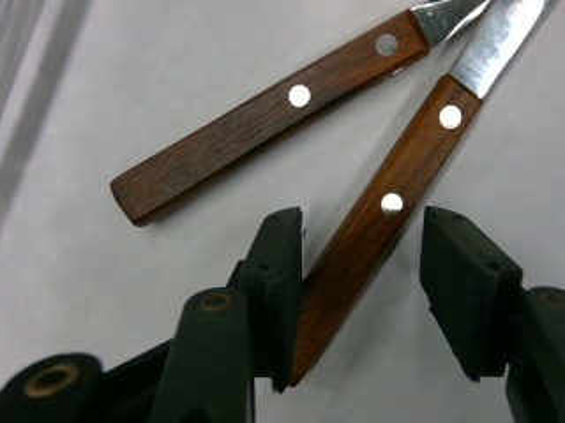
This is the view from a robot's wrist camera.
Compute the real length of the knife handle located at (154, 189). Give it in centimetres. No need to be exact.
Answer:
Around 10 cm, longest side.
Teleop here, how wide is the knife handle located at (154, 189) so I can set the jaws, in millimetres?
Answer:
13 mm, roughly.
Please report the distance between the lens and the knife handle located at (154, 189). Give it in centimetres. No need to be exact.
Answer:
I'd estimate 11 cm.
